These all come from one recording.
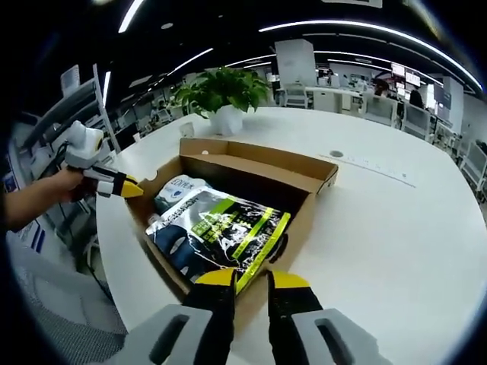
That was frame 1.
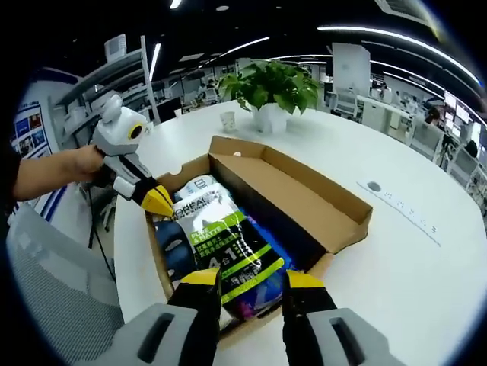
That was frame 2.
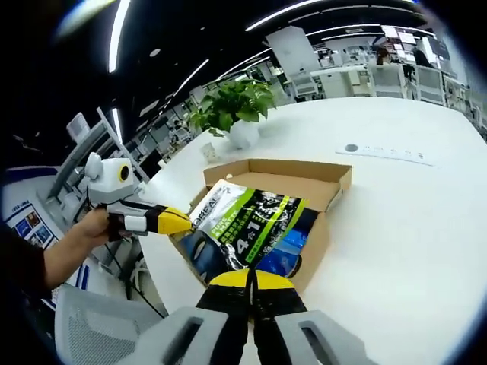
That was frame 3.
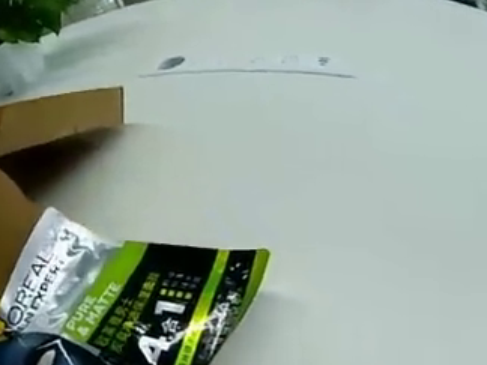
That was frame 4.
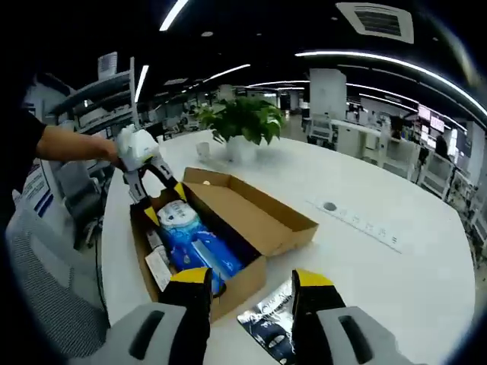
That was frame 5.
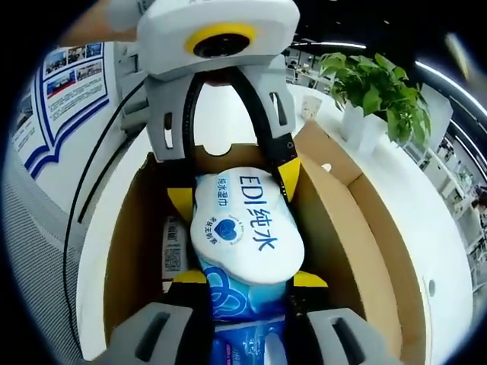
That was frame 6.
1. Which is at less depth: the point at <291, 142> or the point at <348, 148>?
point at <291, 142>
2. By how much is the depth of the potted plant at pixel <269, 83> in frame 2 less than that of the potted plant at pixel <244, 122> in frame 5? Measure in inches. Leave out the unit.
5.3
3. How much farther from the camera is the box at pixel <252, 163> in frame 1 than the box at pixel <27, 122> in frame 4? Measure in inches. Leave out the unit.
6.7
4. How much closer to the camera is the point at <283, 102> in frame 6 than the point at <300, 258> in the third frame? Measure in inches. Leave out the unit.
2.4
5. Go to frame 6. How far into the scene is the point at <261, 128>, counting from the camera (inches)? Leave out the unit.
4.4
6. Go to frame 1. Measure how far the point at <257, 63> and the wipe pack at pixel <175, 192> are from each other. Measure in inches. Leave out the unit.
246.3
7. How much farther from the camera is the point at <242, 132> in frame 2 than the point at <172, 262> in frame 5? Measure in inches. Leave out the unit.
15.3
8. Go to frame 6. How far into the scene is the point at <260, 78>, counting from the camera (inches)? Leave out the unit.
3.4
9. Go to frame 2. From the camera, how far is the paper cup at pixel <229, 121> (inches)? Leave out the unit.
25.8
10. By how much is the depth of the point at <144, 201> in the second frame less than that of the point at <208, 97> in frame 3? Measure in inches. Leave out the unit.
12.8
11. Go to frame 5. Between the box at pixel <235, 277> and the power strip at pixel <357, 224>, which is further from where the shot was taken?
power strip
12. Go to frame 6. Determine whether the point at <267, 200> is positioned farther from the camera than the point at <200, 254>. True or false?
True.
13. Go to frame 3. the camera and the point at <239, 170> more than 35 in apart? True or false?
False.
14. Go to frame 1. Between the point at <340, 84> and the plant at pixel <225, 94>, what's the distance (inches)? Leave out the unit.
206.5
